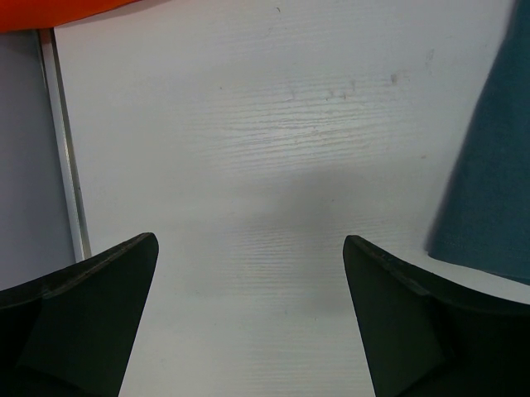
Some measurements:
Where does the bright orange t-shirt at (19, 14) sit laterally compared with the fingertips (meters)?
left by 0.19 metres
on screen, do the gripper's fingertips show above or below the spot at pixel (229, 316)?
above
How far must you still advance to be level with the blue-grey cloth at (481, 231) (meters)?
0.05 metres
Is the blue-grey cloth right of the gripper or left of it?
right
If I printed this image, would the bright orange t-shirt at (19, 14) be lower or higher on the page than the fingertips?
higher
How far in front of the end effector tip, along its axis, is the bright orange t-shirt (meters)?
0.20 metres
